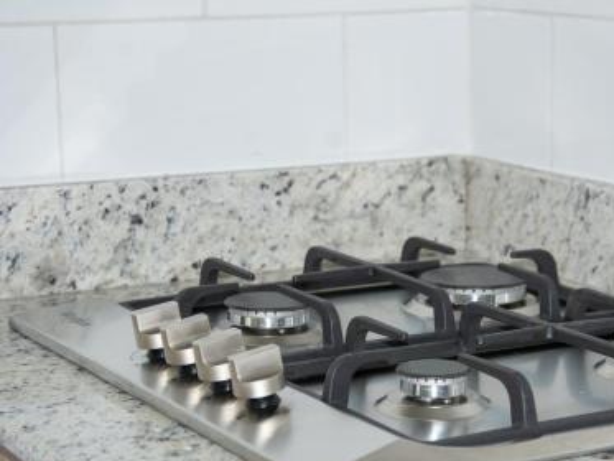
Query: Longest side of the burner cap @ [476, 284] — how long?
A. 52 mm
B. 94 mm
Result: B
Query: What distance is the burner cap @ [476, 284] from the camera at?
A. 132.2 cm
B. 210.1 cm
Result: B
